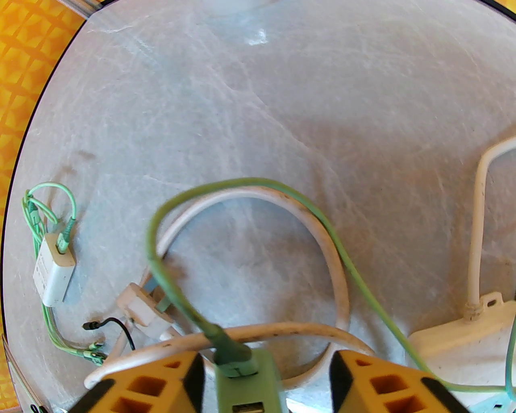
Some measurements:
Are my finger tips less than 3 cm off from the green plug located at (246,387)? yes
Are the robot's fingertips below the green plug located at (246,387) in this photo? no
